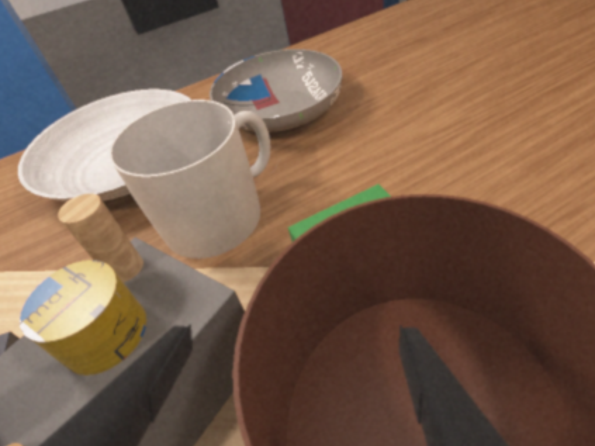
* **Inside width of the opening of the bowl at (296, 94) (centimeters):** 13.9 cm
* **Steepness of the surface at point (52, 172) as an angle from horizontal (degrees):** 42 degrees
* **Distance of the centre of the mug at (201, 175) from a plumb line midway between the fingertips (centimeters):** 22.2 cm
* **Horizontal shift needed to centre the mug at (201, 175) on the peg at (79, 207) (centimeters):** 10.3 cm
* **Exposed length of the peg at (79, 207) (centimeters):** 5.2 cm
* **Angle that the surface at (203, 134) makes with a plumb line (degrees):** 1 degree
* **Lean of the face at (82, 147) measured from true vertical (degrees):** 54 degrees
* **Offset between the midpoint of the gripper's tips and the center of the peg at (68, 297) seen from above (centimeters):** 12.5 cm
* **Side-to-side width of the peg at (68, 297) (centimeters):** 4.3 cm
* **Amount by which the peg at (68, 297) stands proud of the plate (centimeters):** 3.5 cm
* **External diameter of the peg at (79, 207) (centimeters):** 2.1 cm
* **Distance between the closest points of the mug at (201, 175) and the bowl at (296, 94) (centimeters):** 4.0 cm
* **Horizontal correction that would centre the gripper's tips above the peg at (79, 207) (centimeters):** 15.0 cm
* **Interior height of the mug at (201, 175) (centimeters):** 8.8 cm
